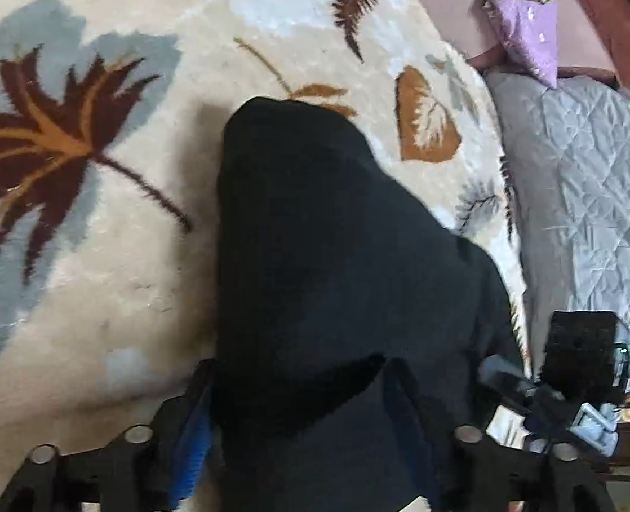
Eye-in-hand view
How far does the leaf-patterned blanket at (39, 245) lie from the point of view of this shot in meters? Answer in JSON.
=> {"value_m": 0.078}
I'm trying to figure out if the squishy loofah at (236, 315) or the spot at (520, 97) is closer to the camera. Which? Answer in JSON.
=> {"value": null}
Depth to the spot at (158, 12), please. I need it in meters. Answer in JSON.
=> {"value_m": 0.116}
